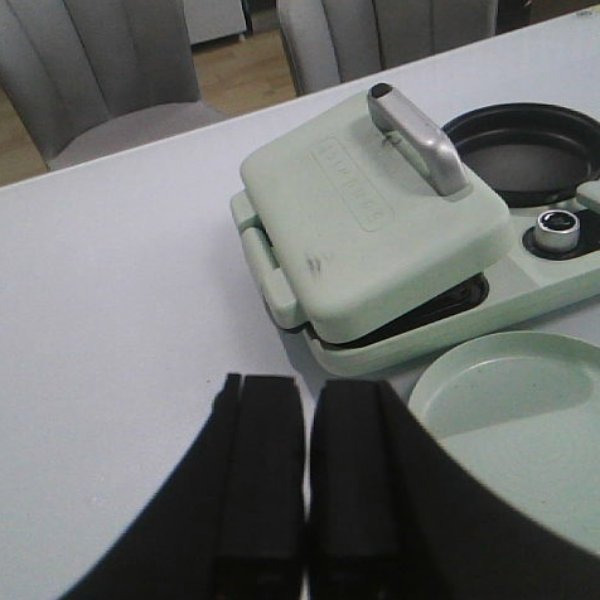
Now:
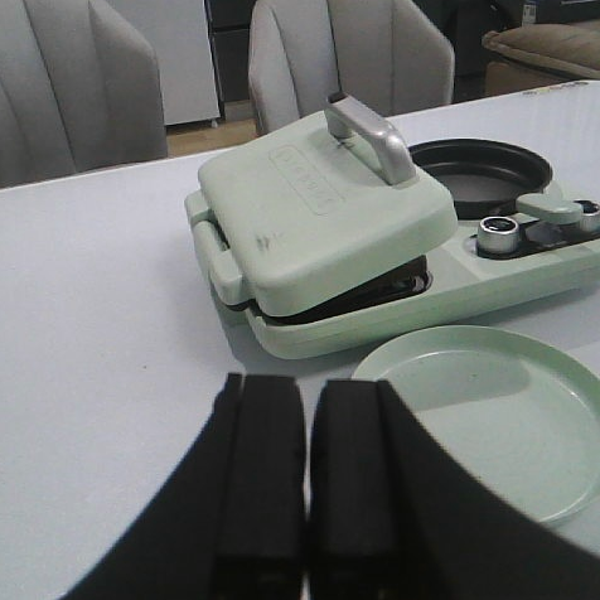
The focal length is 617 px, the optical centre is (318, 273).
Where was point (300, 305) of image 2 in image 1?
[356, 333]
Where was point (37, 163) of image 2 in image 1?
[71, 113]
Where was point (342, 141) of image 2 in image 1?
[387, 135]
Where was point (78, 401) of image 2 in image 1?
[149, 420]
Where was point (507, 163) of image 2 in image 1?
[564, 129]
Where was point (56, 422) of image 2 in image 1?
[131, 444]
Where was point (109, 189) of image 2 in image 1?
[149, 168]
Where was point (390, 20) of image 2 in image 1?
out of view
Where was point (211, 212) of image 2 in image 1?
[257, 218]
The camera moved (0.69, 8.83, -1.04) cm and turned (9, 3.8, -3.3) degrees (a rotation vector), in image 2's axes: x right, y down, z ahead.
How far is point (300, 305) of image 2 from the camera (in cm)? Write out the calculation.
In image 1: (356, 333)
Lens distortion: small
Without the rotation = (356, 333) rotated by (-9, -3.8, 3.3) degrees = (309, 434)
Shift in y = 434 - 305 = 129 px
Pixels from centre = 434 - 273 = 161 px
Depth = (focal length * move down - pixels from centre * move ahead) / shift = (617 * 8.83 - 161 * (-1.04)) / 129 = (5448.11 - (-167.44)) / 129 = 5615.55 / 129 = 43.5 cm
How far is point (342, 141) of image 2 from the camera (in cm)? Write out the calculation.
In image 1: (387, 135)
Lens distortion: small
Without the rotation = (387, 135) rotated by (-9, -3.8, 3.3) degrees = (350, 237)
Shift in y = 237 - 141 = 96 px
Pixels from centre = 237 - 273 = -36 px
Depth = (focal length * move down - pixels from centre * move ahead) / shift = (617 * 8.83 - (-36) * (-1.04)) / 96 = (5448.11 - 37.44) / 96 = 5410.67 / 96 = 56.4 cm
